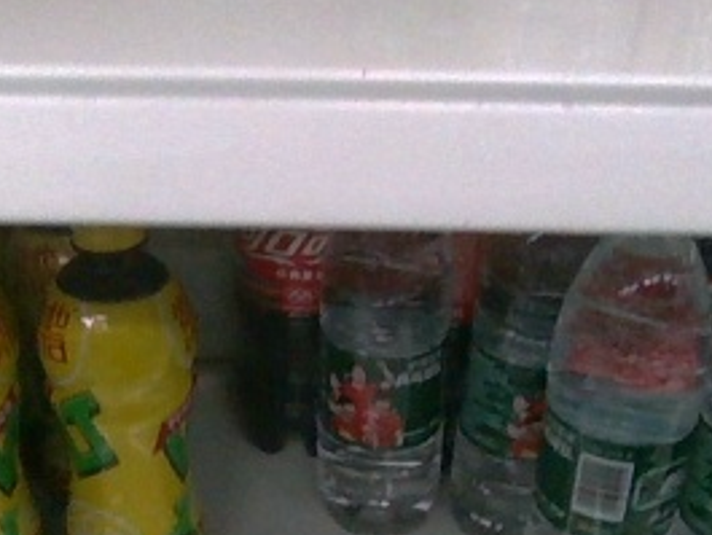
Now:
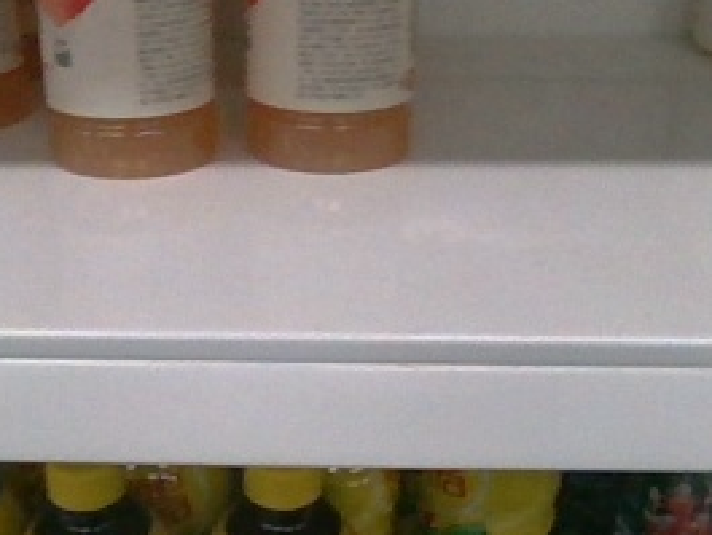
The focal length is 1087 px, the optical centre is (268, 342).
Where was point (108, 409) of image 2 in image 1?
out of view
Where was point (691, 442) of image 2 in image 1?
[23, 192]
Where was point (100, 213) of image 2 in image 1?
out of view
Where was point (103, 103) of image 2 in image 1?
out of view
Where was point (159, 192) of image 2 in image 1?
out of view
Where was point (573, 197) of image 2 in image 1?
out of view
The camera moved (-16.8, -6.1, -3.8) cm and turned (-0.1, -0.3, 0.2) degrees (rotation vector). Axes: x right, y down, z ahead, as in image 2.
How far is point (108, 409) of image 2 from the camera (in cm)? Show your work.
In image 1: out of view, so can't triangulate
Depth by eye ≈ 29.0 cm
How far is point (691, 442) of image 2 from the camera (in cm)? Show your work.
In image 1: (23, 192)
Lens distortion: small
Without the rotation = (23, 192) rotated by (0.1, 0.3, -0.2) degrees = (28, 191)
Parallax in x = 28 - 691 = -663 px
Pixels from centre = 28 - 268 = -240 px
Depth = (focal length * move right - pixels from centre * move ahead) / parallax = (1087 * (-16.8) - (-240) * (-3.8)) / (-663) = (-18261.6 - 912) / (-663) = -19173.6 / (-663) = 28.9 cm
